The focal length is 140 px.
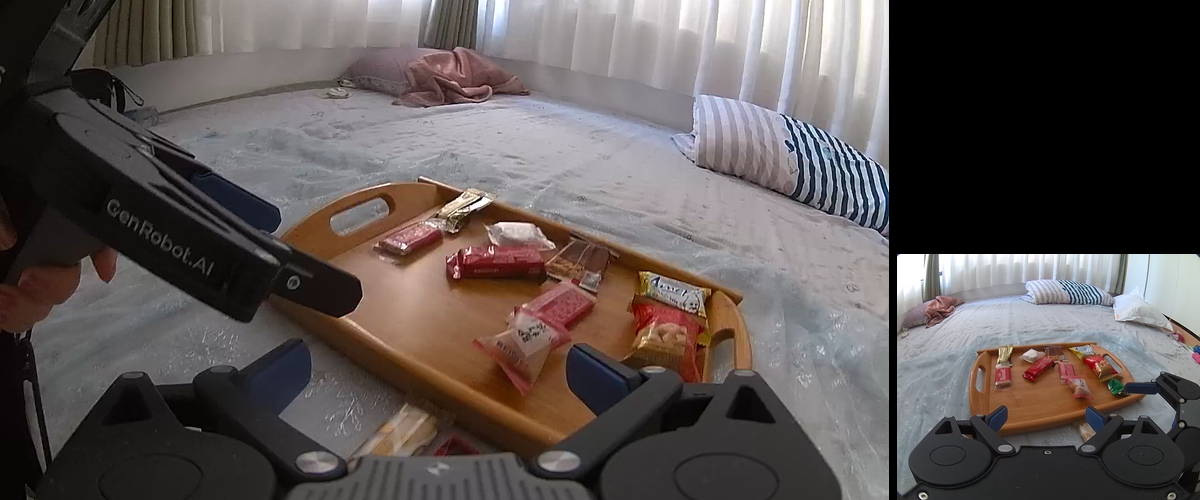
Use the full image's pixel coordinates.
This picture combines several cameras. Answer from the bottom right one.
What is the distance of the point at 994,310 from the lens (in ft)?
2.70

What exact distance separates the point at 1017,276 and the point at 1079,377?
1452 mm

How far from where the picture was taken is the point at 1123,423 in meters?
0.09

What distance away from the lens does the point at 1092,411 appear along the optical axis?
121mm

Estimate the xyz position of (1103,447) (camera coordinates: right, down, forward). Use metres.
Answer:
(0.028, 0.038, 0.061)

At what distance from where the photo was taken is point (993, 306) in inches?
36.76

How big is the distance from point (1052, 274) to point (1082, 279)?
385mm

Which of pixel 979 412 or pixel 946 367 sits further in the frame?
pixel 946 367

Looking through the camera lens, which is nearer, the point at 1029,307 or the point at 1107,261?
the point at 1029,307

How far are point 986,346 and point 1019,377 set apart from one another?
0.559 ft

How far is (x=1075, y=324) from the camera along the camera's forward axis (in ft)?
2.16

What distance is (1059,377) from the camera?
0.32 metres

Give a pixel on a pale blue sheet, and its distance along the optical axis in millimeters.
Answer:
(1010, 318), 674 millimeters

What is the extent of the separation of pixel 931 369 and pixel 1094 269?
1851 millimetres

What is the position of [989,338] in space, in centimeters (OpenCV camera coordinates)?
(-19.0, -11.2, 42.2)

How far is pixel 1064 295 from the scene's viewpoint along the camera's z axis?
3.468 ft

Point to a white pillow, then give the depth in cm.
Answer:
(1141, 310), 79.2 cm

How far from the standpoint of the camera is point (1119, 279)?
4.609ft

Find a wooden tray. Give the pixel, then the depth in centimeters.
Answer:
(1029,405), 25.2 centimeters

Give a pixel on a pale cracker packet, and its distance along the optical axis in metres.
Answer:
(1084, 429), 0.210 metres

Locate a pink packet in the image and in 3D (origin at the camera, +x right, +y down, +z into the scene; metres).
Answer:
[1079,387], at (0.059, 0.027, 0.261)

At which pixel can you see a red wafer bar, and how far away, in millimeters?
(1003,378), 290 millimeters
